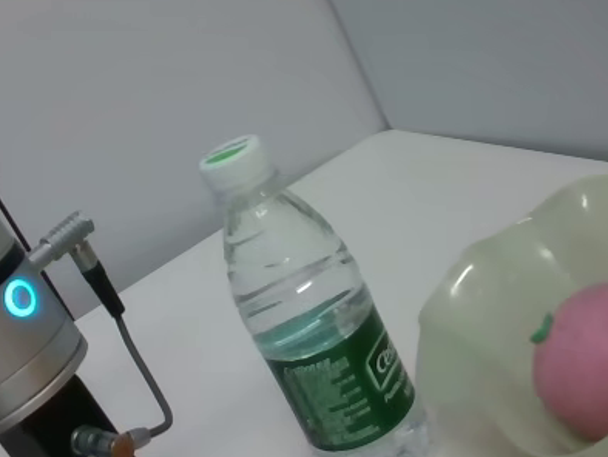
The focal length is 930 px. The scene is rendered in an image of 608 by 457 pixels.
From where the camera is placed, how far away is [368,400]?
0.439 metres

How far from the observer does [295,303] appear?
42.4 cm

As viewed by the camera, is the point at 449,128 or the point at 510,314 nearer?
the point at 510,314

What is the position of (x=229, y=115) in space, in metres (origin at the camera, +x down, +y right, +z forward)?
(-0.107, -0.070, 0.873)

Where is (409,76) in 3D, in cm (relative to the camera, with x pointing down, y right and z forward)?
(-13.6, 9.4, 83.5)

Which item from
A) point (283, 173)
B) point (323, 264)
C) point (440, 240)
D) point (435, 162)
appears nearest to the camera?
point (323, 264)

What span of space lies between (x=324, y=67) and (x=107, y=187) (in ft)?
0.780

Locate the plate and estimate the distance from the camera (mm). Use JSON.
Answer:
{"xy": [496, 283], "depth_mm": 505}

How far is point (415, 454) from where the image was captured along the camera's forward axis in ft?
1.514

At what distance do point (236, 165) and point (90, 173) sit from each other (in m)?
0.465

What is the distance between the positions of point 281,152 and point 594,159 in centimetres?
31.5

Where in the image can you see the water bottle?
(317, 346)

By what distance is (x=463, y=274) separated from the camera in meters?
0.502

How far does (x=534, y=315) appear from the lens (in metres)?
0.501

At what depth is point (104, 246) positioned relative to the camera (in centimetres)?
86.1

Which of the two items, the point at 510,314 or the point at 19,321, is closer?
the point at 19,321

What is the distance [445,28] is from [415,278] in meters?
0.229

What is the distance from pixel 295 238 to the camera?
42.2cm

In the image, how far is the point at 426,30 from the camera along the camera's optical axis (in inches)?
30.39
